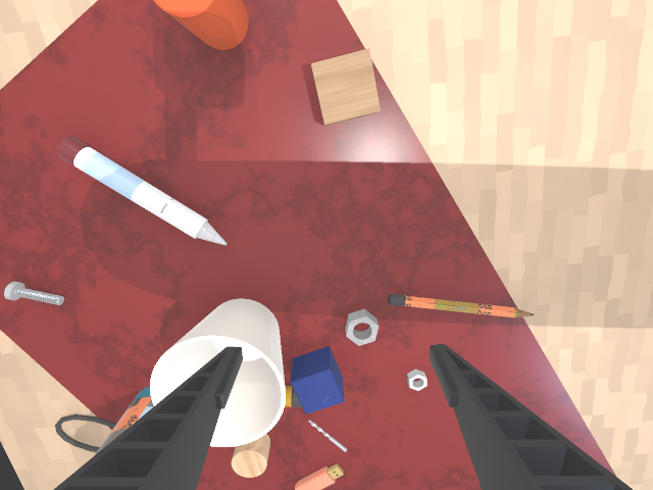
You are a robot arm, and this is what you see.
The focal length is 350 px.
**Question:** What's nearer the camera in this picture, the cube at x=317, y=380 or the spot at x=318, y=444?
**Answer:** the cube at x=317, y=380

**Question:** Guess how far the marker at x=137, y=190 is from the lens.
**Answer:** ~26.2 centimetres

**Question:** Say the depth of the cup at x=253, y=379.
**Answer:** ~30.3 centimetres

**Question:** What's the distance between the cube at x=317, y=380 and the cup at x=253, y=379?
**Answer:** ~5.6 centimetres

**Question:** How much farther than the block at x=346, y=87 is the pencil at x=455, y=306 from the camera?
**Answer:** ~7.9 centimetres

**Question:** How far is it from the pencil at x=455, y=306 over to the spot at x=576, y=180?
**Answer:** ~13.9 centimetres

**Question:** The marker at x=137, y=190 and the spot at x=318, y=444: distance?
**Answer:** ~29.3 centimetres

